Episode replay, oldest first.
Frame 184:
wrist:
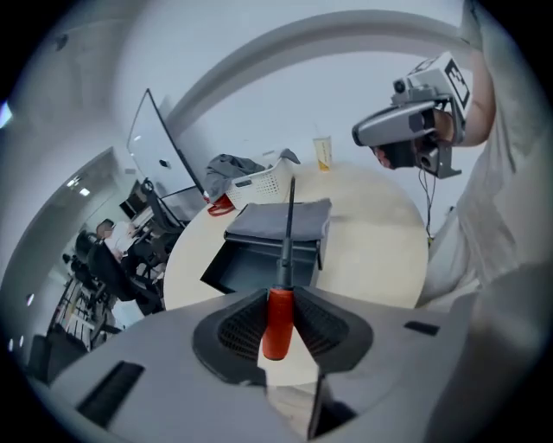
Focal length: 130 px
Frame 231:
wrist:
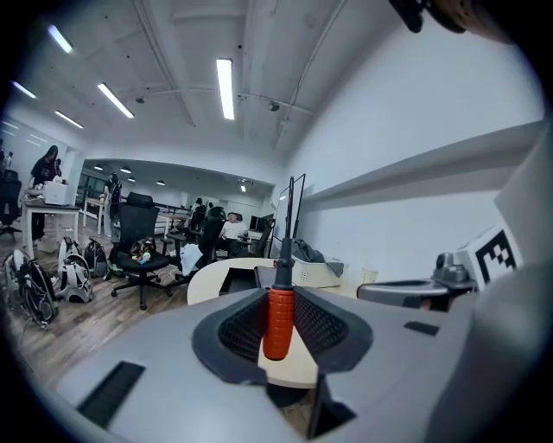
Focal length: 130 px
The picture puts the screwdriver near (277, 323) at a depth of 9.8 centimeters.
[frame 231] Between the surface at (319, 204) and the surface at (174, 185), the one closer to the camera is the surface at (319, 204).
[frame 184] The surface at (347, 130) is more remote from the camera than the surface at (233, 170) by 12.5 centimeters.
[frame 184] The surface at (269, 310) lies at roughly 10.0 centimeters from the camera.
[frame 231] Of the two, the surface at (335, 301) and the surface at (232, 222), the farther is the surface at (232, 222).
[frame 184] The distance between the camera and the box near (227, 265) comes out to 33.4 centimeters.
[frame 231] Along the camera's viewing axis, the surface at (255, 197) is 456.6 centimeters out.
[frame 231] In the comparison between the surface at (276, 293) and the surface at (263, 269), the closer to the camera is the surface at (276, 293).
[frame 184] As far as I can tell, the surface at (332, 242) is 30.5 centimeters from the camera.
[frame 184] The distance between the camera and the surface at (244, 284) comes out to 28.7 centimeters.
